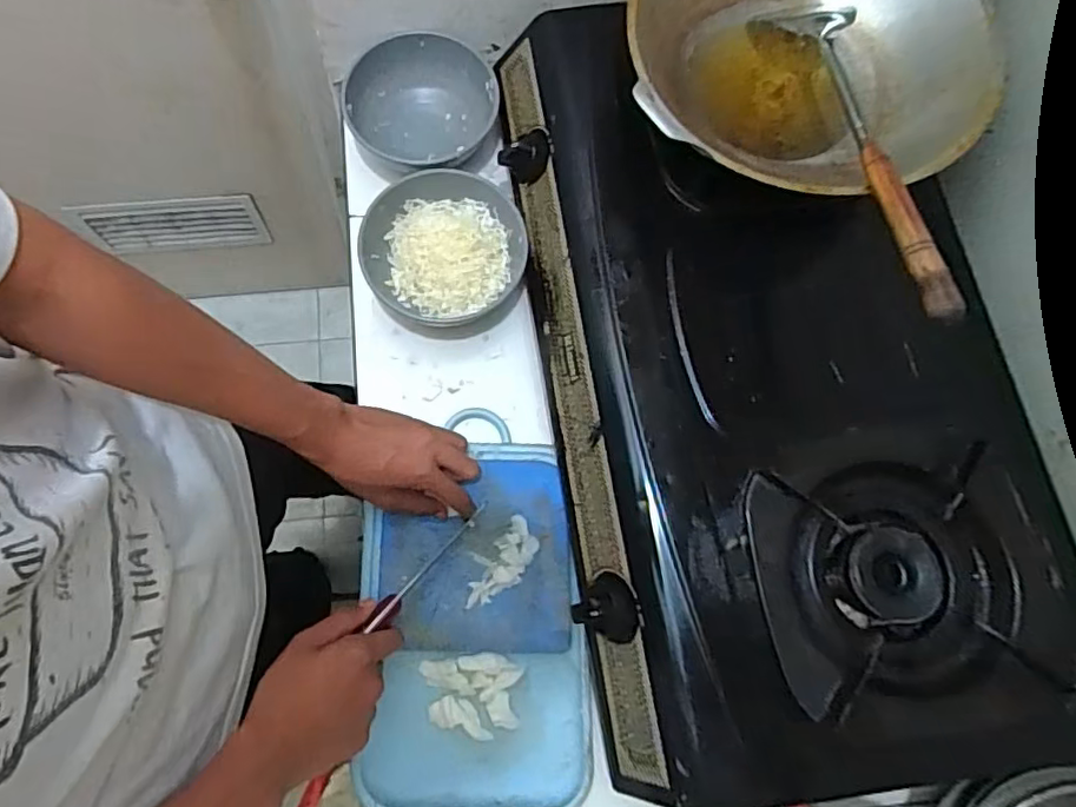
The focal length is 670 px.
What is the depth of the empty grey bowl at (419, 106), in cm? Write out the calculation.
Opposite edges: (341, 103), (499, 103)
Actual size ~ 17.2 cm
Size in the image = 499 - 341 = 158 px
Distance = focal length * actual size / size in the image = 670 * 17.2 / 158 = 72.9 cm
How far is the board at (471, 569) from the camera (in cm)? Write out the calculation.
Opposite edges: (364, 557), (571, 557)
Actual size ~ 18.8 cm
Size in the image = 571 - 364 = 207 px
Distance = focal length * actual size / size in the image = 670 * 18.8 / 207 = 60.9 cm
